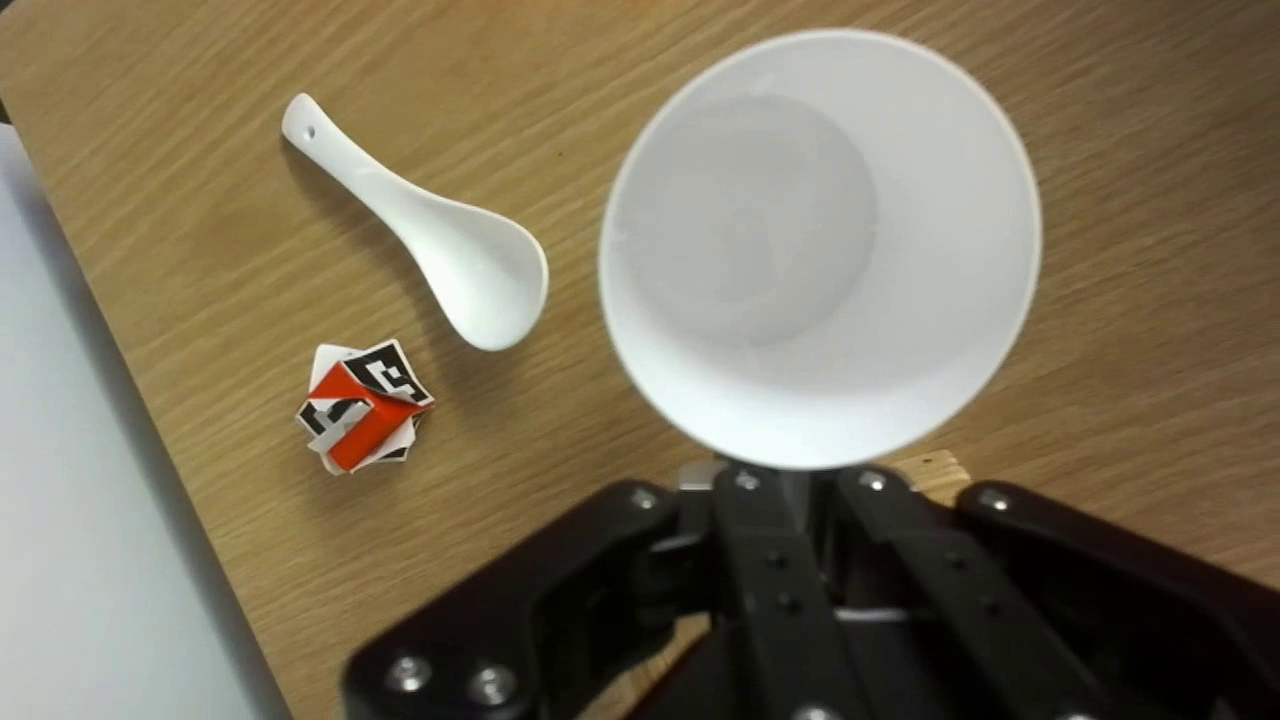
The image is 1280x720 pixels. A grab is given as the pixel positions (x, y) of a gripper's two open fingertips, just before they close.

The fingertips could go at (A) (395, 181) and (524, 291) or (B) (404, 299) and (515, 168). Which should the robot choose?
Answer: B

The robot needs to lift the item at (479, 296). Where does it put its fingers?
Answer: [[385, 251], [457, 159]]

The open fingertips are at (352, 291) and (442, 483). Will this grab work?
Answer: Yes

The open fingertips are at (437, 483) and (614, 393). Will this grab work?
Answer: No

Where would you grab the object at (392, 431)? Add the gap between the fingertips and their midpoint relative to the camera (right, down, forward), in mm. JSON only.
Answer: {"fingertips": [[305, 382], [476, 401]], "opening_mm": 70, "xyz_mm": [-91, 10, 266]}

